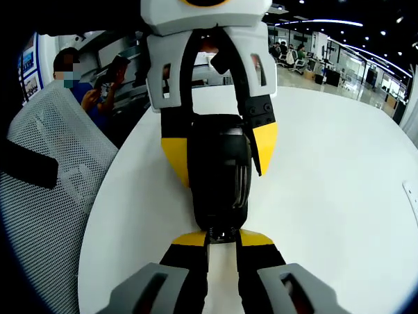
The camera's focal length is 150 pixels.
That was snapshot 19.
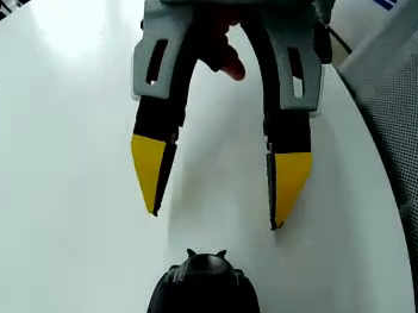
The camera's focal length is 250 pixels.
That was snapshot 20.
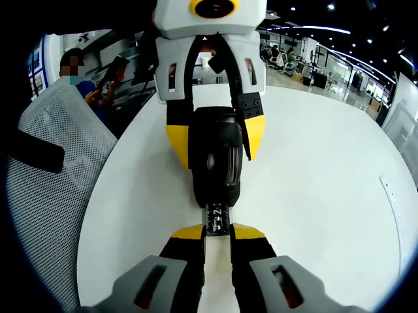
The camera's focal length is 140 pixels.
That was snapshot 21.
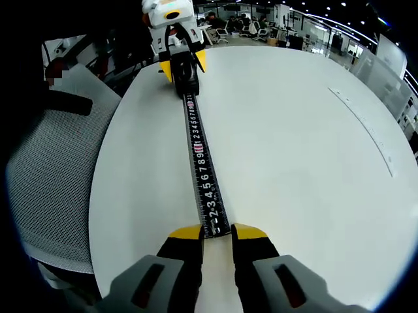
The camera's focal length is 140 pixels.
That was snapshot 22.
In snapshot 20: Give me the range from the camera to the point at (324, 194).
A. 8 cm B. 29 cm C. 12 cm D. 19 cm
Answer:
D
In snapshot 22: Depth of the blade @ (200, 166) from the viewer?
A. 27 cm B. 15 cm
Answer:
B
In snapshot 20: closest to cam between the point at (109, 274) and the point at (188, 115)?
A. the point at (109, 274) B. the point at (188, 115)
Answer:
A
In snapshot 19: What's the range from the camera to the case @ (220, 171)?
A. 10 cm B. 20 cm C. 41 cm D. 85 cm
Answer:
A
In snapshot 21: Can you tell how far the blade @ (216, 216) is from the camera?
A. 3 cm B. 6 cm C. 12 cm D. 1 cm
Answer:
C
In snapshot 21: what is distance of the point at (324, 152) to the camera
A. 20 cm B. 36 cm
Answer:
A
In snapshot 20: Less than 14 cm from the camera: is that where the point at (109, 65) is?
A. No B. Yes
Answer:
A
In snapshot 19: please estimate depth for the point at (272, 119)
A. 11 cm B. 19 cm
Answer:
A
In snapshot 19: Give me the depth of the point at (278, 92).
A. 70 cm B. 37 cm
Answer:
B
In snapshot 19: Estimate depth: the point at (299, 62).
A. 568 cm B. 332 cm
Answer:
B
